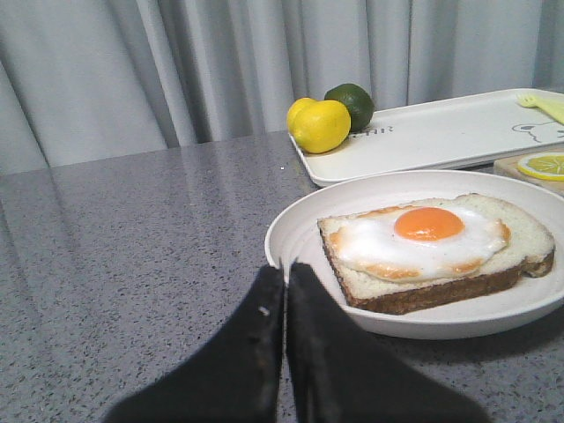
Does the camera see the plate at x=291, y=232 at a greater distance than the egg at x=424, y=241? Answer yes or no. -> Yes
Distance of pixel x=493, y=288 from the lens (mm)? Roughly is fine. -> 241mm
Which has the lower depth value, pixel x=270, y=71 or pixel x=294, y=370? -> Pixel x=294, y=370
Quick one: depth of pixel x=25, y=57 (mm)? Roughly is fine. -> 625mm
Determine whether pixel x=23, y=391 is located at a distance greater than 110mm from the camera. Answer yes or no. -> Yes
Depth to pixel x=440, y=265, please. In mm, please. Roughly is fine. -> 241mm
